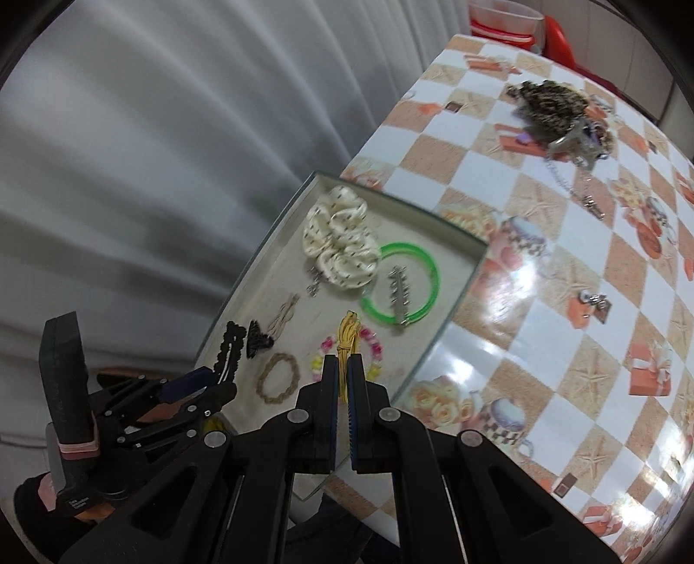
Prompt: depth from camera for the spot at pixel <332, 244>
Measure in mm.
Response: Depth: 262 mm.

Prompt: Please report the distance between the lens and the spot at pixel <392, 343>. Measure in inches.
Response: Maybe 9.4 in.

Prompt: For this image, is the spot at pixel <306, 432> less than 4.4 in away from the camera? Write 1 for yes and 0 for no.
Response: 1

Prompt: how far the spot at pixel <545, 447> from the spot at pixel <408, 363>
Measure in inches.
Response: Roughly 6.5 in in a straight line.

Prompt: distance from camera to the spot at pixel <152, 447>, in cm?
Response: Depth: 11.6 cm.

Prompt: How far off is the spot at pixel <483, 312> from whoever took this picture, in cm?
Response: Approximately 21.8 cm.

